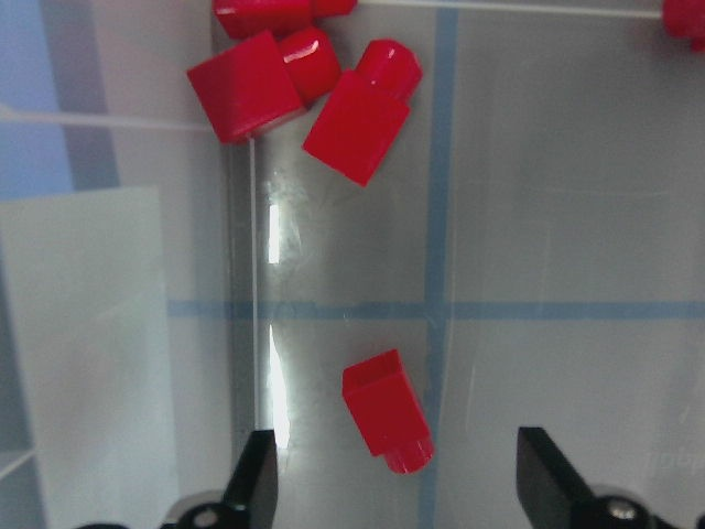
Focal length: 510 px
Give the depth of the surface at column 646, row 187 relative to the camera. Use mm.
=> Around 250mm
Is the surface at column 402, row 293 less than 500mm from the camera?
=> Yep
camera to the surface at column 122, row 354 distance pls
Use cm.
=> Around 16cm
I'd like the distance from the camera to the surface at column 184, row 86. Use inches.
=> Around 8in
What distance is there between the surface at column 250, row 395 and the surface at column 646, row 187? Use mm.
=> Around 227mm
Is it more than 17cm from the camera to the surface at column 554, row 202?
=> Yep
